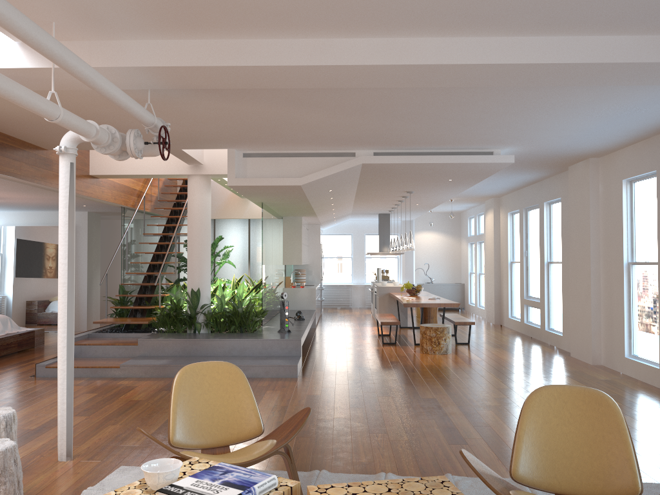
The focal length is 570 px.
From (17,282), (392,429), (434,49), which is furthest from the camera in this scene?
(17,282)

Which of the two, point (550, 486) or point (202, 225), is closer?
point (550, 486)

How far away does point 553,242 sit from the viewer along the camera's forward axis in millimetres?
9412

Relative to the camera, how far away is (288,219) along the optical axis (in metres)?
11.7

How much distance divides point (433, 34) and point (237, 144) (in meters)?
3.43

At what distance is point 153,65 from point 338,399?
351 cm

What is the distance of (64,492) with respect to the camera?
11.1 feet

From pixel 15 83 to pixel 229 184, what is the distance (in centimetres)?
392

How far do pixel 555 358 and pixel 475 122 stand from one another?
4.08 m

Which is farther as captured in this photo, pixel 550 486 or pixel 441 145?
pixel 441 145

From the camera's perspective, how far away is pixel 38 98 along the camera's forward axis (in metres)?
3.16

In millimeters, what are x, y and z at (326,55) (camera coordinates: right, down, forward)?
(-23, -1235, 3681)

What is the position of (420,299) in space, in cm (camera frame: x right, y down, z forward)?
(155, 89, 975)

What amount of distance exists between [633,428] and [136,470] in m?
3.84

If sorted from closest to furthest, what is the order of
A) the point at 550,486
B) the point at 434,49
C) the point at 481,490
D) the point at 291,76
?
the point at 550,486, the point at 481,490, the point at 434,49, the point at 291,76

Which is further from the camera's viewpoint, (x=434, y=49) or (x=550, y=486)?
(x=434, y=49)

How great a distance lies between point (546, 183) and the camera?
30.9ft

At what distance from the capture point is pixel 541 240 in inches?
381

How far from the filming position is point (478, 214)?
562 inches

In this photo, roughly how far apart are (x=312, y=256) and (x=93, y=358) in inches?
292

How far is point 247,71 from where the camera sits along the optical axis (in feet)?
12.5

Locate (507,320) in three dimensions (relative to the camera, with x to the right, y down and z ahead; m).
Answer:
(3.62, 1.49, 11.65)

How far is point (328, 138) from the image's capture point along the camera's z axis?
6.28 metres
